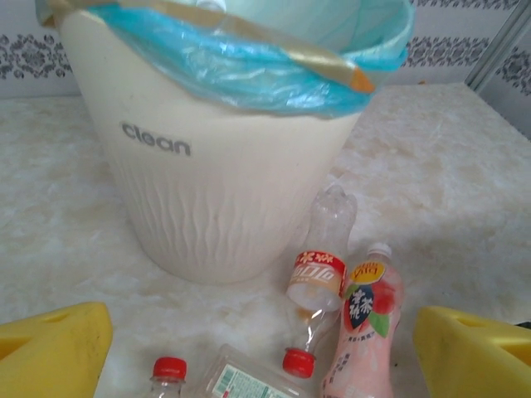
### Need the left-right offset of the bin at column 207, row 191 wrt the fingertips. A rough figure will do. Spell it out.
left four centimetres

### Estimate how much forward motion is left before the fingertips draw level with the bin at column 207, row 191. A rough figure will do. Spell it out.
fifteen centimetres

